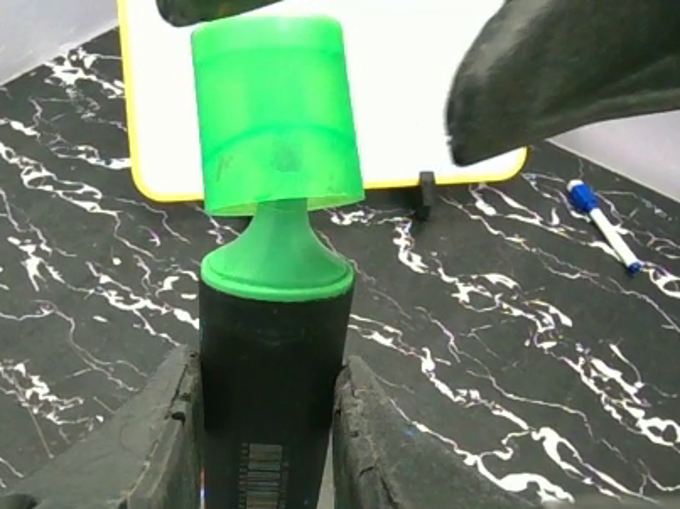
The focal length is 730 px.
measured depth of pixel (203,292): 12.7 cm.
deeper object, pixel (314,265) vs pixel (515,236): Pixel (515,236).
far object pixel (491,201) vs pixel (368,455): Pixel (491,201).
pixel (544,14) depth from viewpoint: 8.3 cm.
sensor-to-pixel (108,100) distance: 71.4 cm.
range pixel (203,292) to pixel (515,236): 56.6 cm.
pixel (368,455) distance from pixel (491,201): 61.8 cm.
